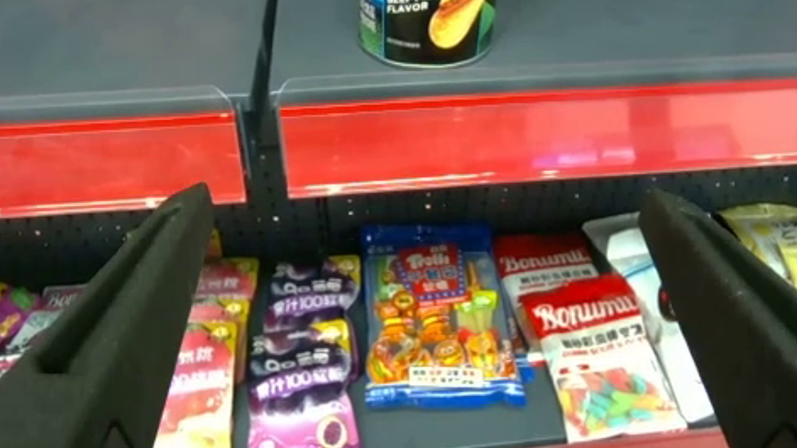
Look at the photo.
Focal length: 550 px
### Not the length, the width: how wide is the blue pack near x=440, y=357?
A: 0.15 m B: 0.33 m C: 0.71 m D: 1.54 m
A: 0.15 m

